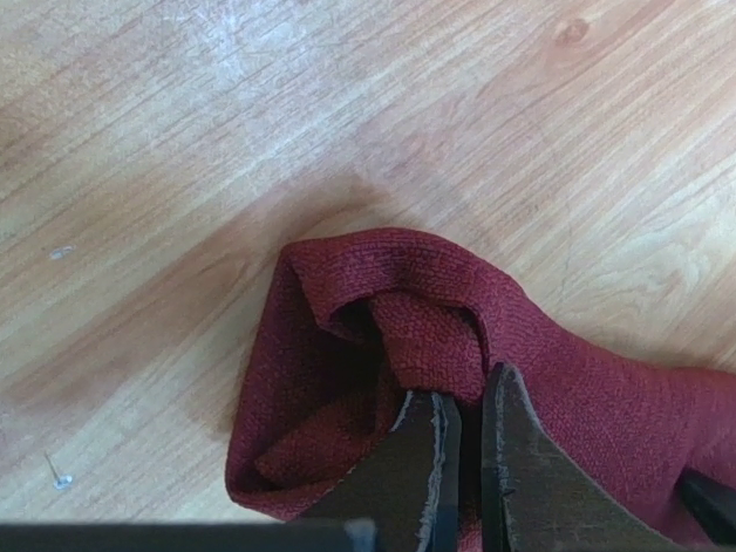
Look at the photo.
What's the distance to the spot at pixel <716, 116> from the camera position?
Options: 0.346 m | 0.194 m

0.194 m

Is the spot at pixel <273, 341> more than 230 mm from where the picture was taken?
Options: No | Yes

No

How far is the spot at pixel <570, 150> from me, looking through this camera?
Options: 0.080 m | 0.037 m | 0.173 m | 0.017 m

0.173 m

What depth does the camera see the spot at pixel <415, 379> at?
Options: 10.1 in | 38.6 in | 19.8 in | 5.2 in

5.2 in

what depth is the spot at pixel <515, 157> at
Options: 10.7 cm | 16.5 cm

16.5 cm

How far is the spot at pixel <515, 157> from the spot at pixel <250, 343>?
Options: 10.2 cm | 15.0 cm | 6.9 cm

6.9 cm

